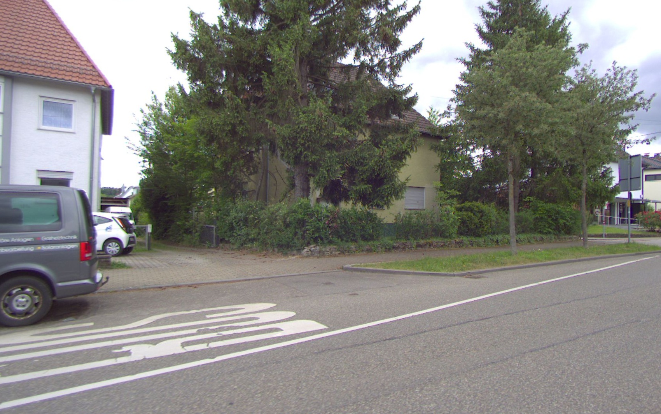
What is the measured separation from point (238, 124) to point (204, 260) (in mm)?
4505

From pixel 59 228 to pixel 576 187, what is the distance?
66.1ft

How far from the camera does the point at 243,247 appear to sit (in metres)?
15.1

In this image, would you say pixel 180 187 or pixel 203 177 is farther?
pixel 180 187

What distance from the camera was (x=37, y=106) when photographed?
14817mm

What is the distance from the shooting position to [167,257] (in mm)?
11951

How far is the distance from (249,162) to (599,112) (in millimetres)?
13874

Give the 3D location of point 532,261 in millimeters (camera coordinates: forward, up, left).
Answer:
(11662, -1581, -6120)

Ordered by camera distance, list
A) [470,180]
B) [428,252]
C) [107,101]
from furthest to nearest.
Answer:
[470,180] → [107,101] → [428,252]

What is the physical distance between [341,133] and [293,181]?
426 cm

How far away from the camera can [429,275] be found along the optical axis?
9329mm

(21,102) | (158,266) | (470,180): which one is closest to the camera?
(158,266)

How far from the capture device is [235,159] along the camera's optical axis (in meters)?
16.8

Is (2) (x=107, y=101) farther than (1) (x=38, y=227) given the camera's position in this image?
Yes

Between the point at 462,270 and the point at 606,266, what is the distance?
160 inches

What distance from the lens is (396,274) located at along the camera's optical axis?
9.56 m

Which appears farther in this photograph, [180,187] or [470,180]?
[180,187]

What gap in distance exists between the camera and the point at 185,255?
1290 centimetres

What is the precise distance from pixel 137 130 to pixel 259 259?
57.2 ft

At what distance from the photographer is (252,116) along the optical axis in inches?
581

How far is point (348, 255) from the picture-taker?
1210 centimetres

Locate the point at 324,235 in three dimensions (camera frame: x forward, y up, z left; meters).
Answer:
(12.90, -0.90, 0.20)

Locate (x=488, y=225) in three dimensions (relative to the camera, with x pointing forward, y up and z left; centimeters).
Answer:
(1773, -80, -732)
